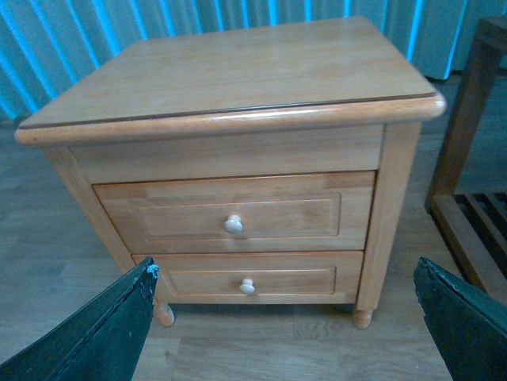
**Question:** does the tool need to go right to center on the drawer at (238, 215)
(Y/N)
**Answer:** N

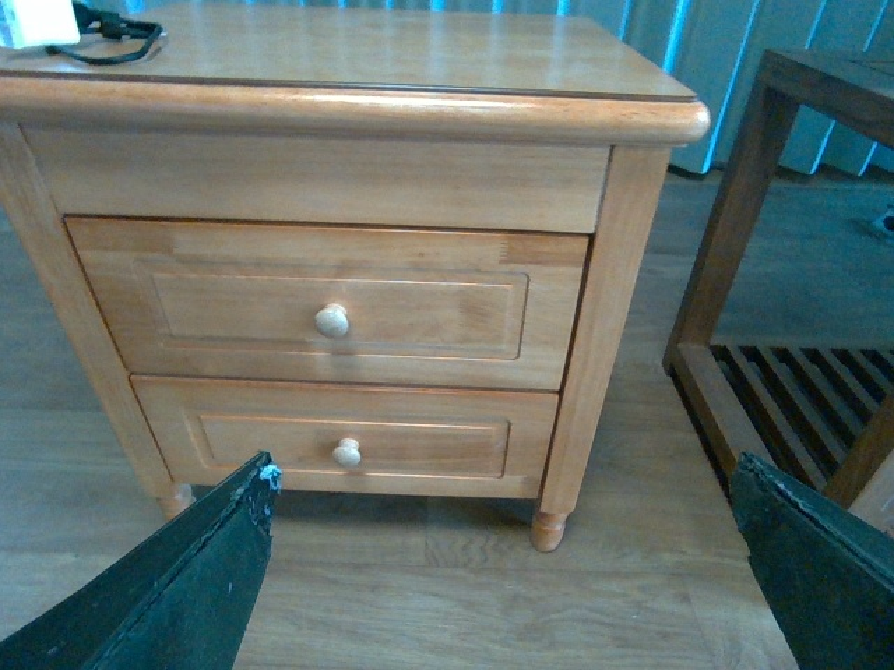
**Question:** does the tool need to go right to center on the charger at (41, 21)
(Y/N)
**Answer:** N

